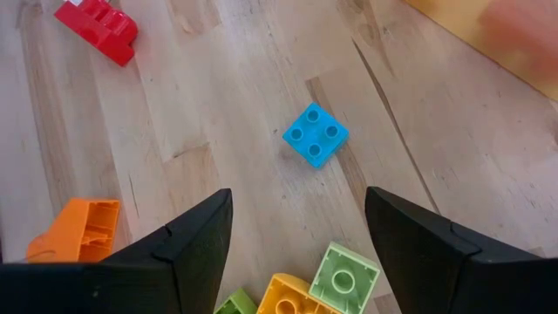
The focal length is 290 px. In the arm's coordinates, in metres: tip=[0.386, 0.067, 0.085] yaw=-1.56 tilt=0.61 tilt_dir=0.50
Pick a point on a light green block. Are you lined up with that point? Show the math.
Light green block: pixel (344, 275)
Going straight down, the gripper lands at: (334, 204)
Offset right in the image ~ 0.008 m
Offset up in the image ~ -0.041 m
Image right, in the arm's axes = (cos(yaw), sin(yaw)) = (cos(-1.56), sin(-1.56)) = (0.011, -1.000)
Image up, in the arm's axes = (-sin(yaw), cos(yaw)) = (1.000, 0.011)
Move = offset right * image right + offset up * image up = 0.008 * (0.011, -1.000) + (-0.041) * (1.000, 0.011) = (-0.041, -0.008) m
New position = tip + move = (0.386, 0.067) + (-0.041, -0.008) = (0.345, 0.059) m
Length of the move = sqrt((-0.041)**2 + (-0.008)**2) = 0.042 m
Lined up (within 0.02 m)? 0.042 >= 0.02, so no
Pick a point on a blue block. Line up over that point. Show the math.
Blue block: pixel (314, 133)
Going straight down, the gripper lands at: (334, 204)
Offset right in the image ~ -0.010 m
Offset up in the image ~ 0.045 m
Image right, in the arm's axes = (cos(yaw), sin(yaw)) = (cos(-1.56), sin(-1.56)) = (0.011, -1.000)
Image up, in the arm's axes = (-sin(yaw), cos(yaw)) = (1.000, 0.011)
Move = offset right * image right + offset up * image up = -0.010 * (0.011, -1.000) + 0.045 * (1.000, 0.011) = (0.045, 0.010) m
New position = tip + move = (0.386, 0.067) + (0.045, 0.010) = (0.431, 0.077) m
Length of the move = sqrt(0.045**2 + 0.010**2) = 0.046 m
Already lined up (within 0.02 m)? 0.046 >= 0.02, so no
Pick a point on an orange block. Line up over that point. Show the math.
Orange block: pixel (79, 230)
Going straight down, the gripper lands at: (334, 204)
Offset right in the image ~ -0.181 m
Offset up in the image ~ -0.020 m
Image right, in the arm's axes = (cos(yaw), sin(yaw)) = (cos(-1.56), sin(-1.56)) = (0.011, -1.000)
Image up, in the arm's axes = (-sin(yaw), cos(yaw)) = (1.000, 0.011)
Move = offset right * image right + offset up * image up = -0.181 * (0.011, -1.000) + (-0.020) * (1.000, 0.011) = (-0.022, 0.181) m
New position = tip + move = (0.386, 0.067) + (-0.022, 0.181) = (0.364, 0.248) m
Length of the move = sqrt((-0.022)**2 + 0.181**2) = 0.182 m
Already lined up (within 0.02 m)? 0.182 >= 0.02, so no
